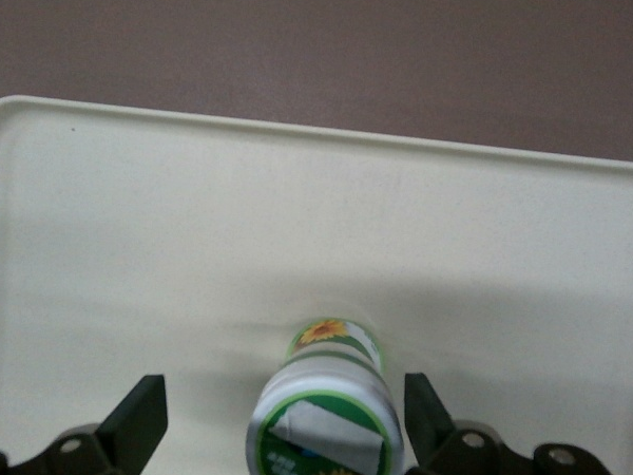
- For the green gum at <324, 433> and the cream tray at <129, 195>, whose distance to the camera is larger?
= cream tray
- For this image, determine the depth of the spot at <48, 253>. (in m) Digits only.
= 0.234
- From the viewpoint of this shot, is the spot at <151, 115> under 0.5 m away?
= Yes
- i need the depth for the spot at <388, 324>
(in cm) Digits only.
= 21.8
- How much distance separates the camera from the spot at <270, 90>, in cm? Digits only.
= 22.0
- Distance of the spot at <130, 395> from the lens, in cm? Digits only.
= 12.1
